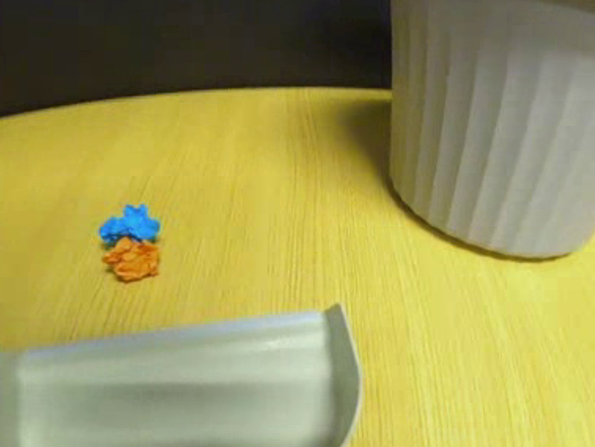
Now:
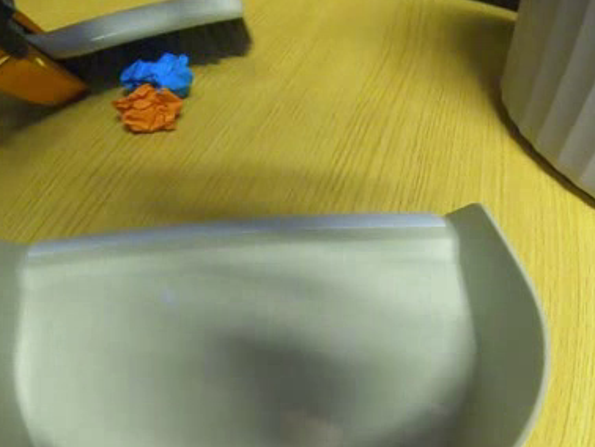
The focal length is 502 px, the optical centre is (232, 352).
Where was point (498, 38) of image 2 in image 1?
[380, 123]
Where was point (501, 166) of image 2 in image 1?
[406, 242]
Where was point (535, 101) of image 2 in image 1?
[420, 184]
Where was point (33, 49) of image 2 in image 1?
moved
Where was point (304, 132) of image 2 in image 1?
[257, 252]
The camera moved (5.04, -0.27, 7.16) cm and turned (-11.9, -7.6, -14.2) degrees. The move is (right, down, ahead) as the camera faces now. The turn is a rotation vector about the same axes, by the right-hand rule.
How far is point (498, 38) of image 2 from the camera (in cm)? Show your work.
In image 1: (380, 123)
Lens distortion: too large to triangulate
Depth by eye ≈ 29.2 cm
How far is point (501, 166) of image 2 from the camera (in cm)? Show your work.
In image 1: (406, 242)
Lens distortion: too large to triangulate
Depth by eye ≈ 22.6 cm
